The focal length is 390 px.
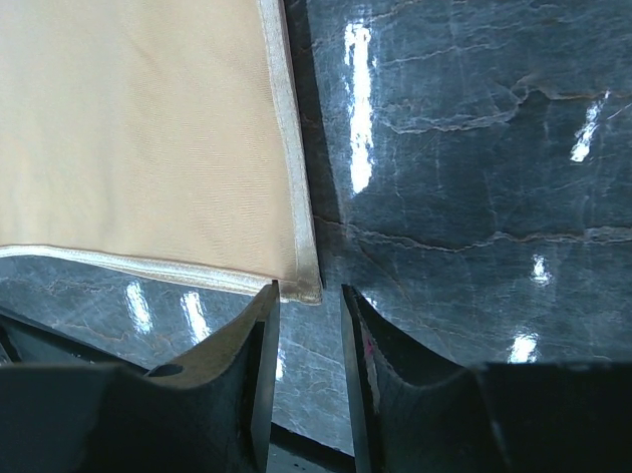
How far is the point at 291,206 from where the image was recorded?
144mm

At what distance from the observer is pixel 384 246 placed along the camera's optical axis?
140 millimetres

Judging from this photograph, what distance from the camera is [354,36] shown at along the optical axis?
112mm

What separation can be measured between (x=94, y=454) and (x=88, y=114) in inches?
7.11

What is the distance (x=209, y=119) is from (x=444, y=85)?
83mm

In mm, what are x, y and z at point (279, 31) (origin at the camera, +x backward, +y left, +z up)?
(-118, 11, 62)

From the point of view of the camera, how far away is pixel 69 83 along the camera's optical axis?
0.559ft

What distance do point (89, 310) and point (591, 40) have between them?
0.305m

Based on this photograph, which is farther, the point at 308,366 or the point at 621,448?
the point at 308,366

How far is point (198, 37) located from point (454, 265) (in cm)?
11.5

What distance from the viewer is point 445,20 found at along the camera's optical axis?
10.0 centimetres

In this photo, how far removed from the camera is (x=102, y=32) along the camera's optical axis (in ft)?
0.489

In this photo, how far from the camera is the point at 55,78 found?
0.173 metres

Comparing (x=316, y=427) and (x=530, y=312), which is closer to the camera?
(x=530, y=312)

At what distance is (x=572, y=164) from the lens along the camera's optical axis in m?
0.102

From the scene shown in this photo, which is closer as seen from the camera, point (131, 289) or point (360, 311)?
point (360, 311)

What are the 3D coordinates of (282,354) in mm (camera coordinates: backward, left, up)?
(-196, 17, -59)

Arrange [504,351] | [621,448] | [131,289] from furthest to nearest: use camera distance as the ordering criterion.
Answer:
[131,289]
[504,351]
[621,448]

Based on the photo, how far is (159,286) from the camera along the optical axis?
0.219m

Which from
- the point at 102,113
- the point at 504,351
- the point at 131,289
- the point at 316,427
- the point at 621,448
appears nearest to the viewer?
the point at 621,448

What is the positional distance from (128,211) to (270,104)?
103mm

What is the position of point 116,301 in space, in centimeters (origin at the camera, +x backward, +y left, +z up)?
(-24.9, 12.8, -4.1)

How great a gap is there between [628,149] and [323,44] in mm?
86
